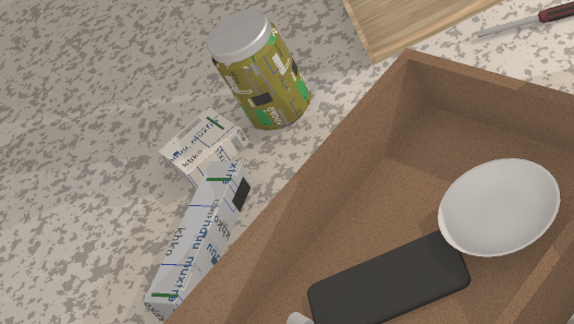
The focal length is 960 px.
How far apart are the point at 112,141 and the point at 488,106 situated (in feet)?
1.724

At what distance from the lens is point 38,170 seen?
1.298 meters

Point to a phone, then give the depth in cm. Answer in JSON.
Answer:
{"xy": [386, 287], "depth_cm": 90.9}

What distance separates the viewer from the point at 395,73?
1.012 meters

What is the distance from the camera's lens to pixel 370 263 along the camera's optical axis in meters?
0.937

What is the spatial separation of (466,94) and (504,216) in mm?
147

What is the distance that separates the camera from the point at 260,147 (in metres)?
1.141

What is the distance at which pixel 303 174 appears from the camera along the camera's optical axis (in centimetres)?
96.7

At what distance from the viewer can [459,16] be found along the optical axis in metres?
1.140

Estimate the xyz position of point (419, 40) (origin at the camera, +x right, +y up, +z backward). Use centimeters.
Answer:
(15.9, 14.5, -114.8)

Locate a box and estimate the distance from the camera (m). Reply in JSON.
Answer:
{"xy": [199, 236], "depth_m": 1.026}

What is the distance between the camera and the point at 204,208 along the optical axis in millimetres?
1052

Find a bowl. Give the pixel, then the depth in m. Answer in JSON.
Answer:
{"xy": [499, 207], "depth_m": 0.922}

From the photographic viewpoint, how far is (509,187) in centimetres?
93.2

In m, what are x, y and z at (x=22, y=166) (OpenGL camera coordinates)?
(-0.356, -0.006, -1.320)
